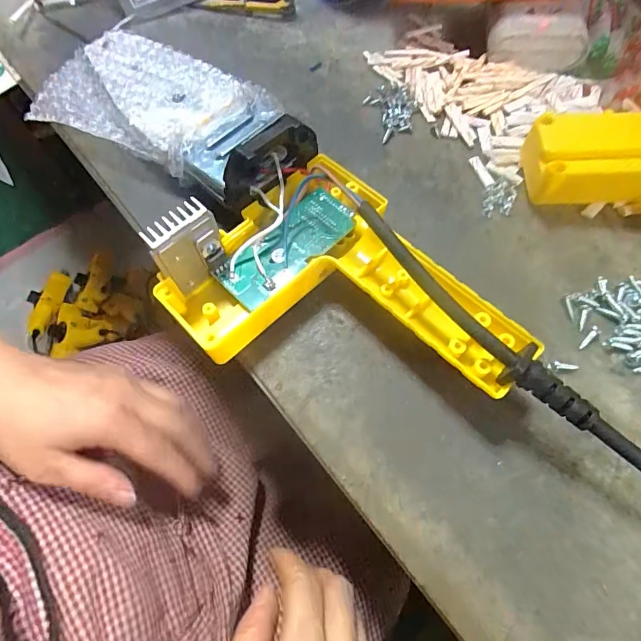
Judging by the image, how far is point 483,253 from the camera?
0.24m

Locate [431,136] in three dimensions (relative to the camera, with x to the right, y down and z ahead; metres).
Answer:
(0.072, -0.118, 0.275)

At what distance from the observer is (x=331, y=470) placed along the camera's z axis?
19.0 cm

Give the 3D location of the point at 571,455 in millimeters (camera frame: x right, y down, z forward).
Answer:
(113, 61, 193)

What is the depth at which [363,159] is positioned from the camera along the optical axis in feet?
0.88

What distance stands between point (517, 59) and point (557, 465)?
26.5 centimetres

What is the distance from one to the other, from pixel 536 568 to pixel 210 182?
234mm

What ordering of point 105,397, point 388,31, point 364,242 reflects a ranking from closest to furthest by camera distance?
point 364,242, point 105,397, point 388,31

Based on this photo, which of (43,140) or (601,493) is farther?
(43,140)

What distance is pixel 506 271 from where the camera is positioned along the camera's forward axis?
0.769 ft

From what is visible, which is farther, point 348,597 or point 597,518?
point 348,597

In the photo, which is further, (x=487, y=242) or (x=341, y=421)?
(x=487, y=242)

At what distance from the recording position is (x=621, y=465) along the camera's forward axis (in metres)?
0.19

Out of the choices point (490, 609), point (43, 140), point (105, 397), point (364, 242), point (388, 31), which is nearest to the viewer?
point (490, 609)

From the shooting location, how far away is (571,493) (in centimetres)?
18.7

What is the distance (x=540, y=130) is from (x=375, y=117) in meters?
0.10

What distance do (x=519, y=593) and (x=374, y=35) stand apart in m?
0.36

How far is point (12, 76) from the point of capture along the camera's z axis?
29.8 centimetres

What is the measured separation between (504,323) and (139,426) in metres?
0.22

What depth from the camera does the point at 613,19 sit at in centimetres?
29.8

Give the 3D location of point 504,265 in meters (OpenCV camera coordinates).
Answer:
(0.102, -0.031, 0.237)

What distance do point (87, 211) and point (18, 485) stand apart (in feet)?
3.42

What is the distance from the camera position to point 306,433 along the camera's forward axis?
0.20m
